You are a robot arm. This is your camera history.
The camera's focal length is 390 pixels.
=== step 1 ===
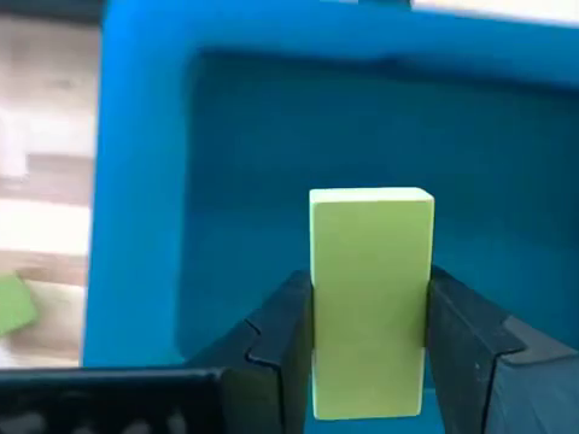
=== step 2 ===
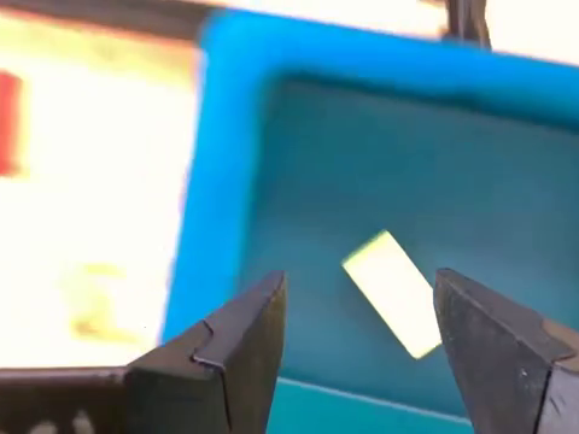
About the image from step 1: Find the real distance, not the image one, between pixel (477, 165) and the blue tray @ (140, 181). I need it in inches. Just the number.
6.6
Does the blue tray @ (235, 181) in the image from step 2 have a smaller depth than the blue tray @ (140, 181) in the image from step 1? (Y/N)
N
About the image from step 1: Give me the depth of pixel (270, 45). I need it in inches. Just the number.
7.5
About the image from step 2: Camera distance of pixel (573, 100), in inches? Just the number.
6.3
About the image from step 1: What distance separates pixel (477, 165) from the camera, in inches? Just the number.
7.9
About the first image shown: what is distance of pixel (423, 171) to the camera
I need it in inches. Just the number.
8.0
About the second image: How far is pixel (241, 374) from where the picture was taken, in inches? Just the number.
2.7
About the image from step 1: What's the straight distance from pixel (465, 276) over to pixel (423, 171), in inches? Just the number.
2.5
